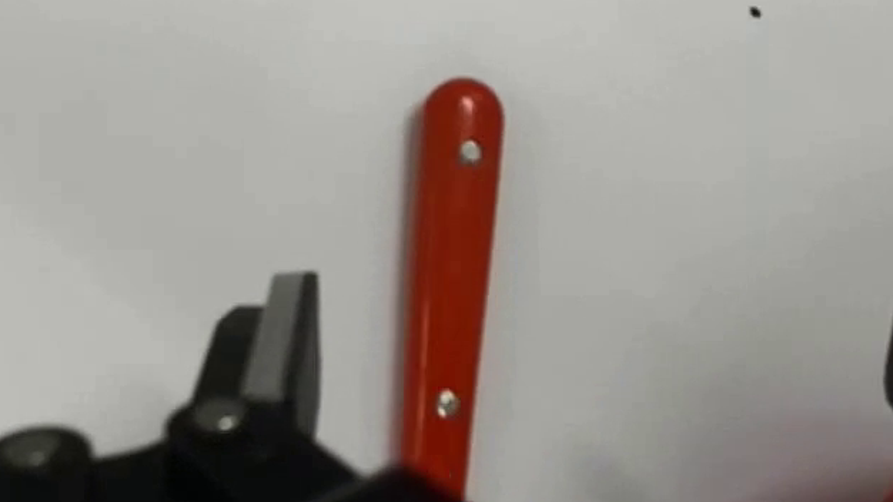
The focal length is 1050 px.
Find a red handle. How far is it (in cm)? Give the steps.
Position in the image: (464, 116)
Edge pixels: (410, 282), (487, 289)
Span in pixels = sqrt((487 - 410)^2 + (289 - 282)^2) = 77 px
Actual span ≈ 1.6 cm
Depth = focal length * actual span / span in pixels = 1050 * 1.6 / 77 = 21.8 cm
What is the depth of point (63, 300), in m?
0.202
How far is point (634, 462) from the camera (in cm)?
22.6
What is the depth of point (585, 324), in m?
0.228
